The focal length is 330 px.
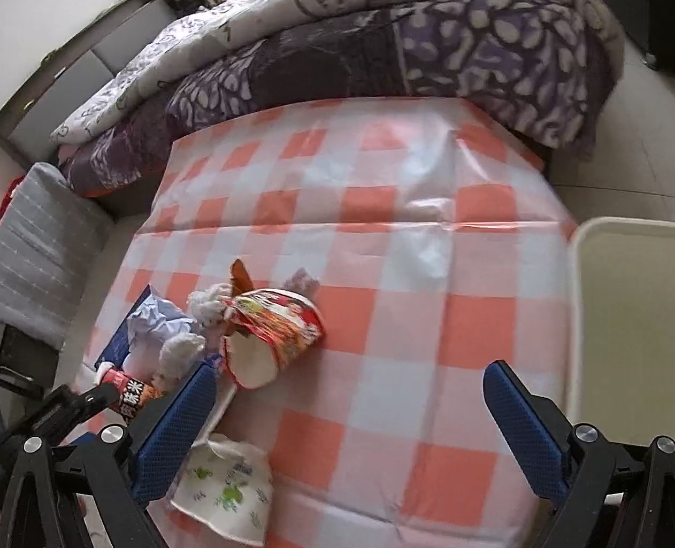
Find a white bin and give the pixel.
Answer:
(661, 342)

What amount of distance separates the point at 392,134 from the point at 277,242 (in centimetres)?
18.3

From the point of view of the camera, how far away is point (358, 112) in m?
0.414

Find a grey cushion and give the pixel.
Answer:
[35, 251]

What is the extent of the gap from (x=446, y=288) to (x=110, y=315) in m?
0.494

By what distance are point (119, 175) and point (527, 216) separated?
1118 millimetres

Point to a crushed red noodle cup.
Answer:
(271,336)

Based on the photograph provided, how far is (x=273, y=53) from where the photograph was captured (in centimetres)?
46.1

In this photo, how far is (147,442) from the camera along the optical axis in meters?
0.069

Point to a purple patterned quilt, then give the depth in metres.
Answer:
(405, 48), 0.374 metres

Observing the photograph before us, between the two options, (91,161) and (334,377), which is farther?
(91,161)

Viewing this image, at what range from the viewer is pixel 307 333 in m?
0.249

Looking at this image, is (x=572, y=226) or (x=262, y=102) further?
(x=262, y=102)

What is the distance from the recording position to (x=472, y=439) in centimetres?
19.0

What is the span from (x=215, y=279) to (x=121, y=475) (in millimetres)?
329

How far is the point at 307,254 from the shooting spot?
0.325 m

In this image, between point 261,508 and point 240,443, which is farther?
point 240,443

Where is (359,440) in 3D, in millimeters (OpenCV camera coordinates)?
(15, 123, 222)

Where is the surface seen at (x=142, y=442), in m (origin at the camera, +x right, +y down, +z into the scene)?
(-0.052, 0.044, 0.067)

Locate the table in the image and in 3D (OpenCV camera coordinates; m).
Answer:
(405,245), at (0.059, -0.025, 0.284)

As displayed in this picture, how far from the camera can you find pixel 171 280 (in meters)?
0.403

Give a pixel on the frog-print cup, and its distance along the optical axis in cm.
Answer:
(225, 485), 21.6 cm

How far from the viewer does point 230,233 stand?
391mm
